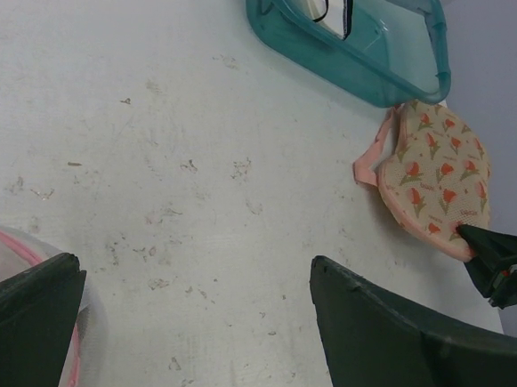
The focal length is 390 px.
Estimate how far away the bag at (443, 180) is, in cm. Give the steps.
Physical size: about 19.2 cm
Edges: (377, 135), (489, 211)
Apparent size = sqrt((489 - 377)^2 + (211 - 135)^2) = 135 px
Depth = focal length * physical size / apparent size = 390 * 19.2 / 135 = 55.5 cm
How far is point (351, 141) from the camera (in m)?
0.575
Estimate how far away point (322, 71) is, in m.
0.556
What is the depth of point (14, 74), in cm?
35.5
